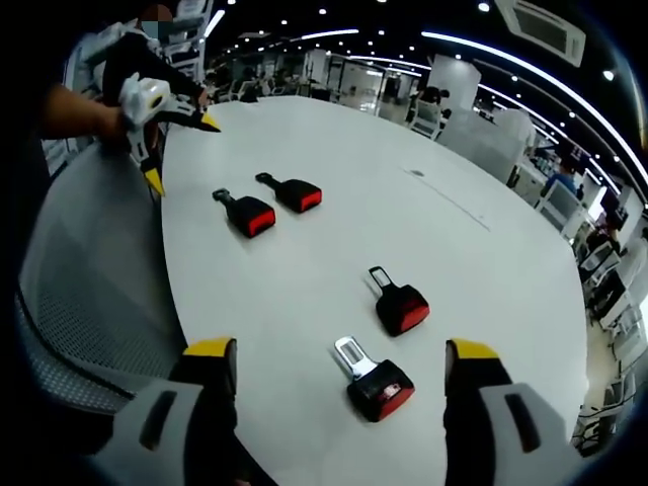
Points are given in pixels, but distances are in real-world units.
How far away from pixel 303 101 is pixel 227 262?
4.624 feet

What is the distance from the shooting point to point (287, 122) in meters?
0.739

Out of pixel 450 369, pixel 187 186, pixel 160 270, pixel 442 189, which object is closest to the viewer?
pixel 450 369

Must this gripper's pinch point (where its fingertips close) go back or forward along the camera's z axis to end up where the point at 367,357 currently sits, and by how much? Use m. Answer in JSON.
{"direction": "forward", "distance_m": 0.060}

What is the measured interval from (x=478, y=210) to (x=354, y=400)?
53.7 cm

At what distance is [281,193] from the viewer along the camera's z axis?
0.334 m

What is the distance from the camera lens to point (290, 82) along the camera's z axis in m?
3.820

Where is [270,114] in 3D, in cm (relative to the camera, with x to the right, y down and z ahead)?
(-27.7, -62.3, 82.6)

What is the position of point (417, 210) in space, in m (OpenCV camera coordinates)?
(0.172, -0.078, 0.397)

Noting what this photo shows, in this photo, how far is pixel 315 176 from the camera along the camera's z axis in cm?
42.6

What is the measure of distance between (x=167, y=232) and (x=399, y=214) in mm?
397

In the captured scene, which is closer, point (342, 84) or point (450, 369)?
point (450, 369)

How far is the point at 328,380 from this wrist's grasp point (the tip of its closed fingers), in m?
0.077

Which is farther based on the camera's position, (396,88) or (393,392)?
(396,88)

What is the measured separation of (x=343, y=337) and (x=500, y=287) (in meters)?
0.299

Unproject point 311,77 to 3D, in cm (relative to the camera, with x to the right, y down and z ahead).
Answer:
(-47.8, -425.7, 404.4)

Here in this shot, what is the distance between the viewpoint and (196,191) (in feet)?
1.125

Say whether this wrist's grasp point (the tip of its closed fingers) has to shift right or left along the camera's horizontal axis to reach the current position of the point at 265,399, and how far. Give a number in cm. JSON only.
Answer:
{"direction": "left", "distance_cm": 6.2}

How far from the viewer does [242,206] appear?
28.2 cm

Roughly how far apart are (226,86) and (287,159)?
4900 mm

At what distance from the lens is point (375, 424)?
0.145 meters

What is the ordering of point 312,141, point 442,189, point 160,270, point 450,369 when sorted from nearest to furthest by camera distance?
point 450,369 → point 160,270 → point 442,189 → point 312,141

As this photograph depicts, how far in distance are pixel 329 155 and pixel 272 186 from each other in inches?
8.96

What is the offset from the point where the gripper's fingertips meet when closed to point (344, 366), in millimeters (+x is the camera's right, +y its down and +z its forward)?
(10, 50, 60)

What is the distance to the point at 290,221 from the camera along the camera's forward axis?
0.317 meters

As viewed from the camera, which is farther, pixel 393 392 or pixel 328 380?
pixel 328 380

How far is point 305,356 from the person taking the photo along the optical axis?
187 millimetres
